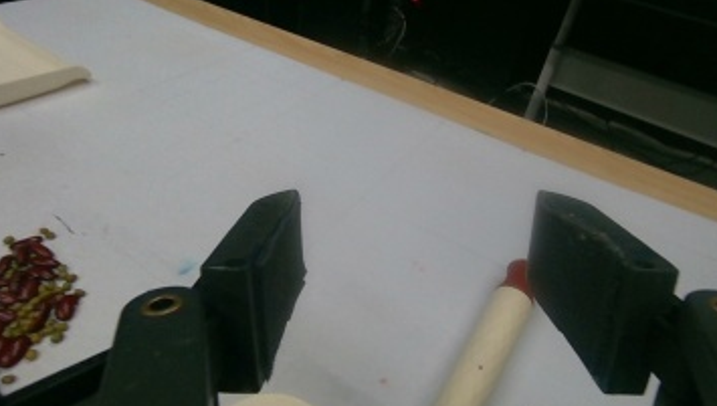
Operator: Tell me how far into the scene the point at (671, 45) sits, measured from the camera. Roughly is fine.
Robot: approx. 1.30 m
Operator: Of the two, the point at (578, 104) and the point at (217, 142), which one is farther back?
Robot: the point at (578, 104)
Operator: How far away does the point at (584, 59) sit from the point where this was shot? Roughly is fine.
Robot: approx. 1.48 m
Operator: Estimate depth: the point at (413, 130). Roughly is fine.
Robot: approx. 0.40 m
Operator: How far is the point at (51, 312) from me, looking through this camera? Roughly is fine.
Robot: approx. 0.23 m
Operator: Length of the straight line joining the point at (413, 130) and the point at (217, 142)? Roughly is fine.
Robot: approx. 0.17 m
Operator: What's the distance from my viewpoint to the point at (471, 174)? Roughly is fine.
Robot: approx. 0.36 m
